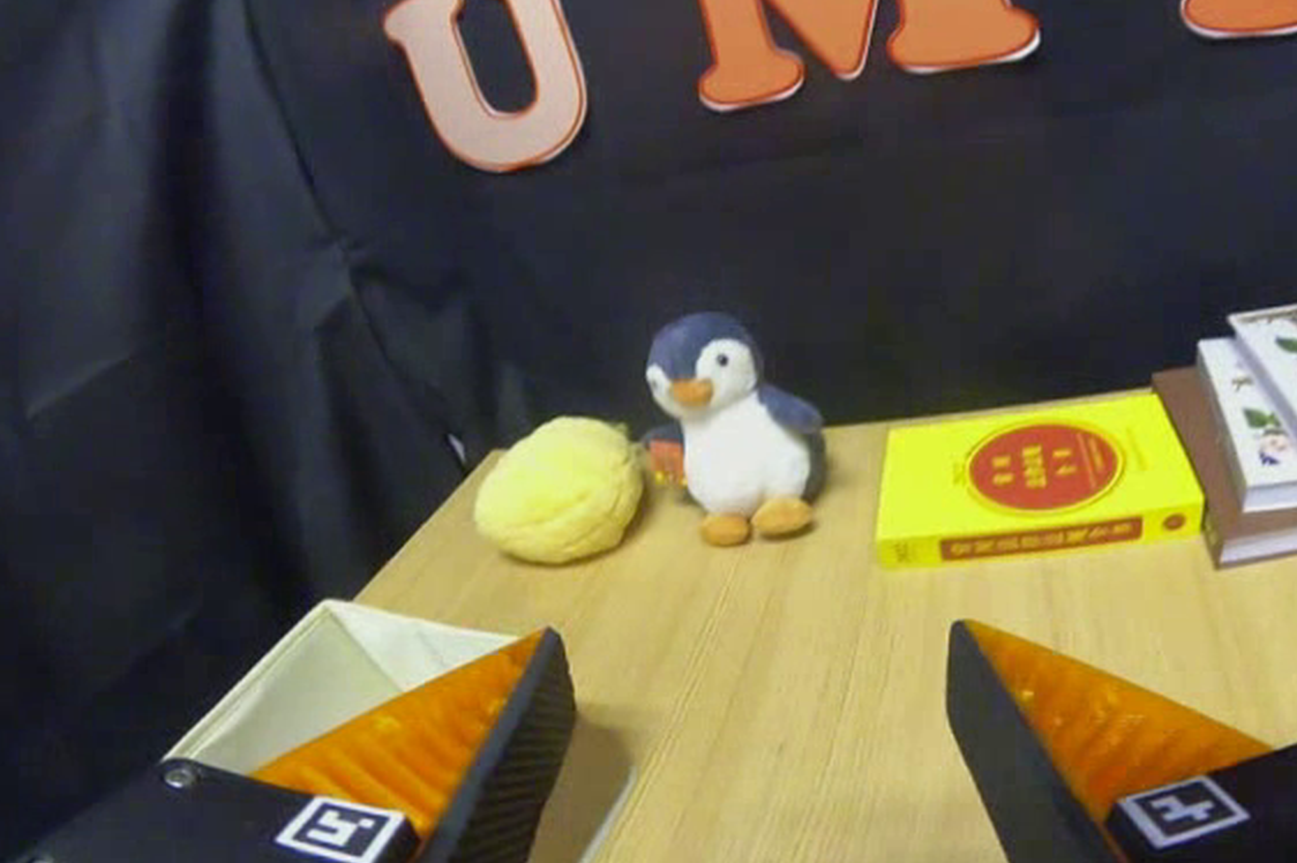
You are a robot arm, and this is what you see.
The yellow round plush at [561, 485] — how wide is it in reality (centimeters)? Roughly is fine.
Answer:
15 cm
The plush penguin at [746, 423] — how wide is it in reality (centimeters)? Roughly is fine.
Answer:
12 cm
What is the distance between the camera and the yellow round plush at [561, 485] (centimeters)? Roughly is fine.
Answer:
65 cm
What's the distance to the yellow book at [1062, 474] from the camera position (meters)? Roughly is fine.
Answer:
0.56 m
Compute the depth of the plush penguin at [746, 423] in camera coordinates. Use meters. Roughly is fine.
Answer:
0.65 m
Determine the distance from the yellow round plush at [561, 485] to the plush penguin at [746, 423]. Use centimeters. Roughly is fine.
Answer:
18 cm
